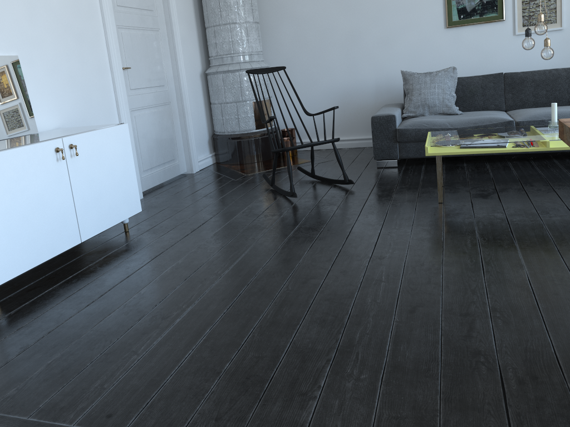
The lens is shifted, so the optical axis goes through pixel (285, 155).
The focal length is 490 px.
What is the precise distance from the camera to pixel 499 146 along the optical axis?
3031mm

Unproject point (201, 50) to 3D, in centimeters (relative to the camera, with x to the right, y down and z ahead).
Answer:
(-94, -117, 548)

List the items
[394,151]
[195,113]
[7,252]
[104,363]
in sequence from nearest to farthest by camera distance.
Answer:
[104,363] → [7,252] → [394,151] → [195,113]

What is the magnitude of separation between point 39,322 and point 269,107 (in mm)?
3678

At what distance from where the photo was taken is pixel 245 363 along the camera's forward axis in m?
1.68

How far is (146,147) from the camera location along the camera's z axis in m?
4.50

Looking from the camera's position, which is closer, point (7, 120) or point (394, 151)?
point (7, 120)

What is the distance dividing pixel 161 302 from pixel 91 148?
117cm

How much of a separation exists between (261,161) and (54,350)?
3629 millimetres

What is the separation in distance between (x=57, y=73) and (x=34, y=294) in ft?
5.42

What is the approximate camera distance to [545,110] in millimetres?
4141

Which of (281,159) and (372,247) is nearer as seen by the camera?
(372,247)

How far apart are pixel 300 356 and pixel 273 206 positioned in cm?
192

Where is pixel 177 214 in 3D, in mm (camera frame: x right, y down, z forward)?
(-797, 443, 3627)

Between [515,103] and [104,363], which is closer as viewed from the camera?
[104,363]

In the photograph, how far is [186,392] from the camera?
5.11 feet

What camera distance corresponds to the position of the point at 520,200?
10.2 ft

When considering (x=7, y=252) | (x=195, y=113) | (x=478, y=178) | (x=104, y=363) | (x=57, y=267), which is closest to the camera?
(x=104, y=363)

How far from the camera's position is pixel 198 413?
4.77 feet

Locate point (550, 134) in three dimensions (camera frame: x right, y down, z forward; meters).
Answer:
(4.92, -0.39, 9.07)

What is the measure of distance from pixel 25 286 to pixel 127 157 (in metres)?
1.01

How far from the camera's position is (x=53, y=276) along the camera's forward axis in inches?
105

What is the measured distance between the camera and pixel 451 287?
206 centimetres
